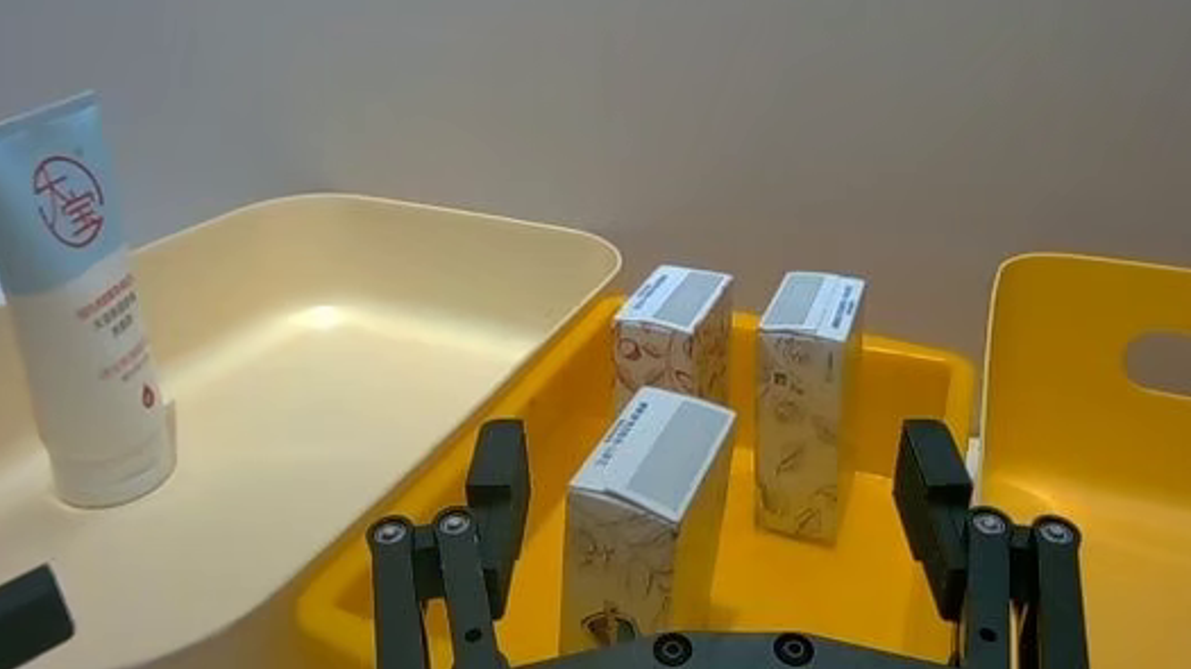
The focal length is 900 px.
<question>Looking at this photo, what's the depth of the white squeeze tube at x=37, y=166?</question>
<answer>approximately 13.6 inches</answer>
